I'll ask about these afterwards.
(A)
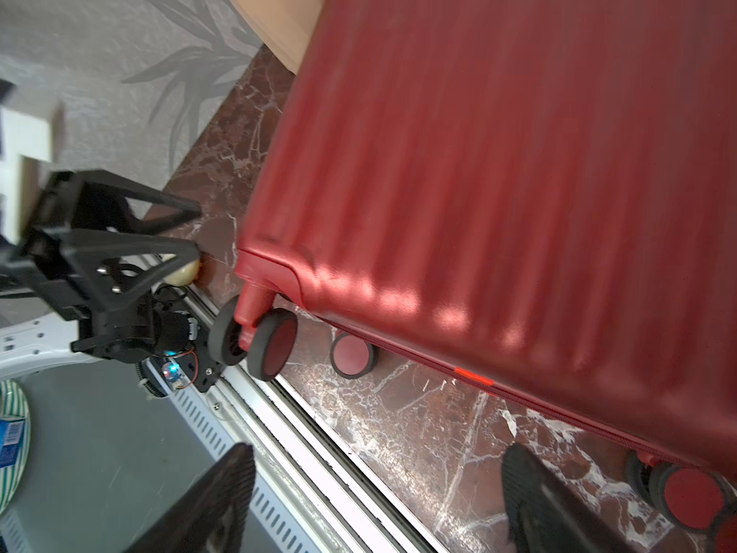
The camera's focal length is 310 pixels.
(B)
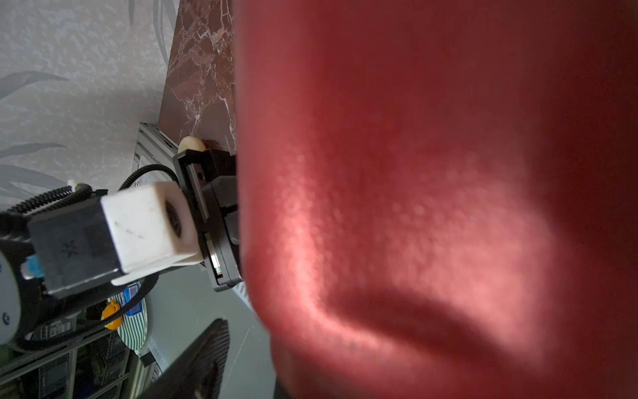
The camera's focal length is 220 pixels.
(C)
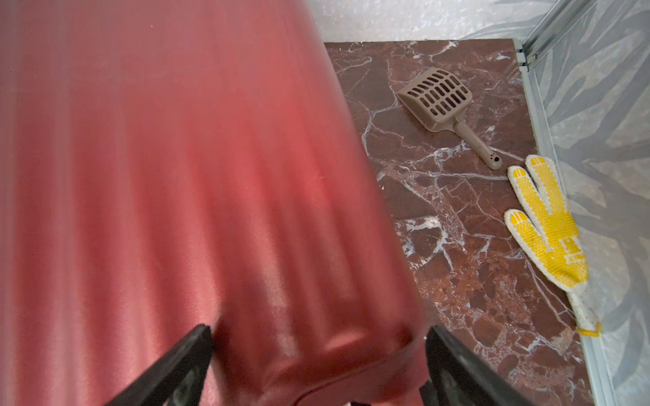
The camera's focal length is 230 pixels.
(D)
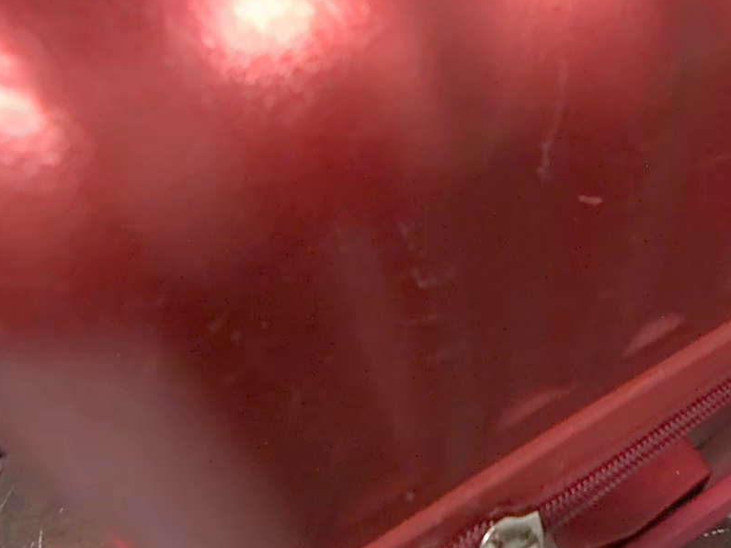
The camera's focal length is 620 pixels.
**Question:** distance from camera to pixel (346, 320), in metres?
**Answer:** 0.071 metres

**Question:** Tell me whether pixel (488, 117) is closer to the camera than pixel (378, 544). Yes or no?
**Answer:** Yes

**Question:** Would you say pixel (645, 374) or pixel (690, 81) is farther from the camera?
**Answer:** Pixel (645, 374)

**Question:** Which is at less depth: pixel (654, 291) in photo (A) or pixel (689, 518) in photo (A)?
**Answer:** Pixel (654, 291) in photo (A)

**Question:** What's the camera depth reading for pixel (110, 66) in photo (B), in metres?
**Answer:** 0.451 metres

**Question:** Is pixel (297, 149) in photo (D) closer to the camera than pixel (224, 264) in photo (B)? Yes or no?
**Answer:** Yes

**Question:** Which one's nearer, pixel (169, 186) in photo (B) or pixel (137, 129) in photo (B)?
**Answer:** Pixel (169, 186) in photo (B)

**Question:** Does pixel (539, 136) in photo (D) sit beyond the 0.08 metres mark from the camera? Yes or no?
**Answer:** No

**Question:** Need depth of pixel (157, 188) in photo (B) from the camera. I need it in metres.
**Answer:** 0.091 metres

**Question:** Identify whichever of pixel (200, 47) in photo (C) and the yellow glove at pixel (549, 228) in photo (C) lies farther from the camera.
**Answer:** The yellow glove at pixel (549, 228) in photo (C)

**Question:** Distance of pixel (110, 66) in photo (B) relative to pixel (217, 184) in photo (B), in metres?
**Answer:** 0.511 metres

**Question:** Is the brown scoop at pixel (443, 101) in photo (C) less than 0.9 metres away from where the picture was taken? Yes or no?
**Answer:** Yes

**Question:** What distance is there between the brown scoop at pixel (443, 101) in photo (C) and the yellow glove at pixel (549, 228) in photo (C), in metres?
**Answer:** 0.230 metres

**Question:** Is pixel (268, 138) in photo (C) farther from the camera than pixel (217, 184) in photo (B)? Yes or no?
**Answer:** No

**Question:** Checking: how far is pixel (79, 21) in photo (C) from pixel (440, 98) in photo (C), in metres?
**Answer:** 0.420 metres

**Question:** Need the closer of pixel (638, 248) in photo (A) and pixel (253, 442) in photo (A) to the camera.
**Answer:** Pixel (638, 248) in photo (A)

